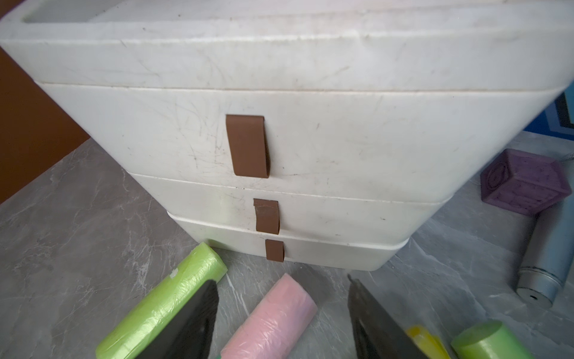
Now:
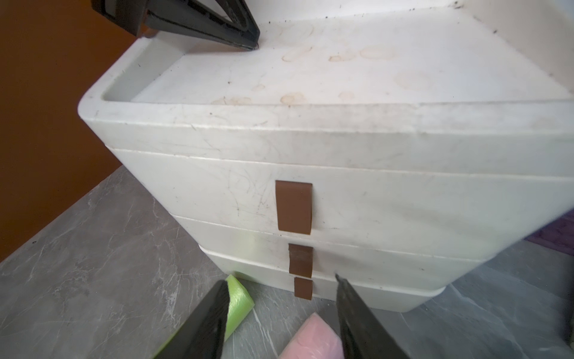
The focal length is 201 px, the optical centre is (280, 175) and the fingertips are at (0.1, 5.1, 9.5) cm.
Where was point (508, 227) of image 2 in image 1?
[459, 160]
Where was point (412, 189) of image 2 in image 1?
[364, 117]
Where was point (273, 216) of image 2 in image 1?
[230, 163]
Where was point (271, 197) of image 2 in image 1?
[225, 139]
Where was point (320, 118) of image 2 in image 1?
[262, 27]
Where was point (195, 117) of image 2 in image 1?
[125, 32]
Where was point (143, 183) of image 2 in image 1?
[88, 131]
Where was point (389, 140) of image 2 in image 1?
[333, 48]
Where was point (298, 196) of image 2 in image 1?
[249, 132]
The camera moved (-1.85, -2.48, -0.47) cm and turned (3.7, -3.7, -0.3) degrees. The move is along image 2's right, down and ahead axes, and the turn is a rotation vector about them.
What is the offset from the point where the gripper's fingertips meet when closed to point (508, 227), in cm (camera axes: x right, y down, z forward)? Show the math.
Match in image 1: (459, 160)
Lens distortion: small, but non-square pixels can throw off triangulation
Estimated depth ≈ 10.2 cm
Right of the camera = (x − centre x) × depth ÷ focal length = (508 − 280) × 10.2 ÷ 201 = 11.6 cm
Down from the camera = (y − centre y) × depth ÷ focal length = (227 − 175) × 10.2 ÷ 201 = 2.6 cm
Offset = (right, down, depth) − fingertips = (11.6, 2.6, 10.2) − (0.1, 5.1, 9.5) = (11.5, -2.5, 0.7) cm
Would the fingertips close on that exact spot? no
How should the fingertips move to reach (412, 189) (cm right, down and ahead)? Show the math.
Match in image 1: (364, 117)
Lens distortion: small, but non-square pixels can throw off triangulation
Estimated depth ≈ 9.4 cm
Right of the camera = (x − centre x) × depth ÷ focal length = (412 − 280) × 9.4 ÷ 201 = 6.2 cm
Down from the camera = (y − centre y) × depth ÷ focal length = (189 − 175) × 9.4 ÷ 201 = 0.7 cm
Offset = (right, down, depth) − fingertips = (6.2, 0.7, 9.4) − (0.1, 5.1, 9.5) = (6.1, -4.4, -0.1) cm
Would the fingertips close on that exact spot? no
